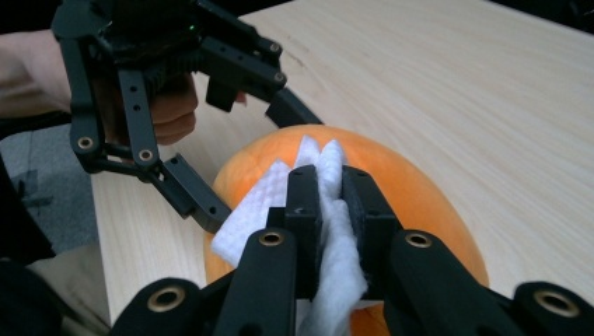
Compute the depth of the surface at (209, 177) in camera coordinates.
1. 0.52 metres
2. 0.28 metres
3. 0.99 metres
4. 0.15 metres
2. 0.28 metres
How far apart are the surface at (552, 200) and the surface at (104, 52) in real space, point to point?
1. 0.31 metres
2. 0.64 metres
1. 0.31 metres
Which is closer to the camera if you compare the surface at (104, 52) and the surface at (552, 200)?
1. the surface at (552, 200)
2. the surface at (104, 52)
2. the surface at (104, 52)
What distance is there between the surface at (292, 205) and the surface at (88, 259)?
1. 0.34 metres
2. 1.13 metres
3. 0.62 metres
1. 0.34 metres
